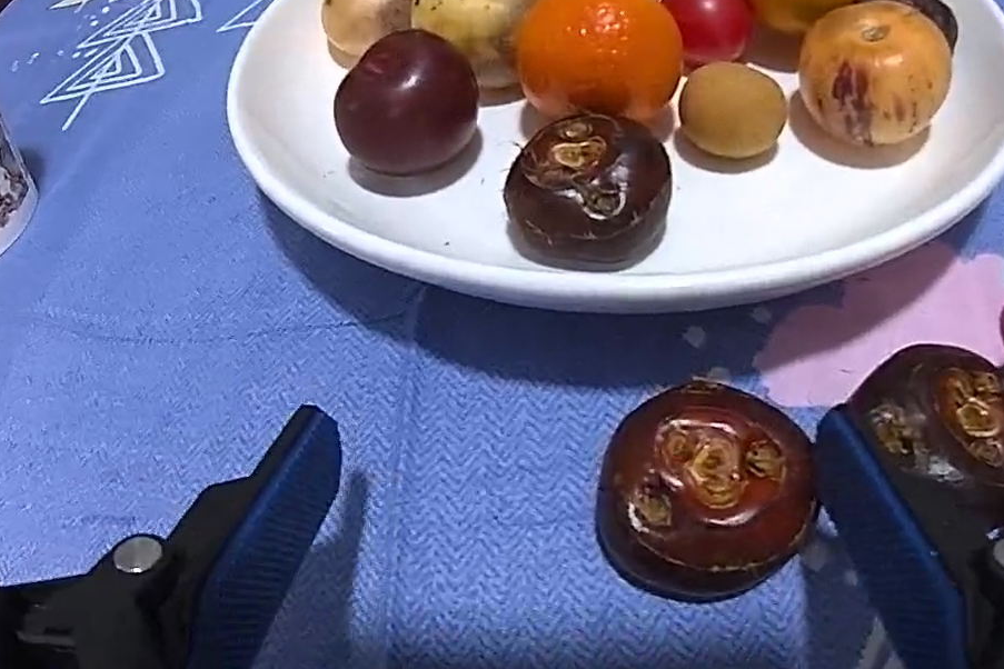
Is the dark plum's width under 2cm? no
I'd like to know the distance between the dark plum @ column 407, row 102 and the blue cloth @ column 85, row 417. 12.4cm
